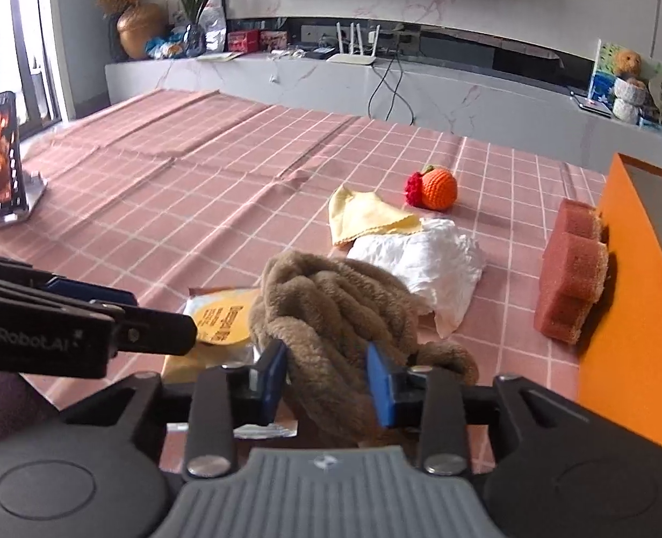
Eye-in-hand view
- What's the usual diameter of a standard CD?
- 12 cm.
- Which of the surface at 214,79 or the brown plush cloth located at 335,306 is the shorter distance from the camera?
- The brown plush cloth located at 335,306.
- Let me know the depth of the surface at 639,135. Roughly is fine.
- About 1.1 m.
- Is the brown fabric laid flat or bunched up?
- It's bunched up in a heap.
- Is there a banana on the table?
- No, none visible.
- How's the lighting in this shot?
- Bright, with daylight from the left.
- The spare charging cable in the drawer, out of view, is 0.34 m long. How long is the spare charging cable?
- The spare charging cable is 0.34 m long.
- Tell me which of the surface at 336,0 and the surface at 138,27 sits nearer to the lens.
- The surface at 336,0.
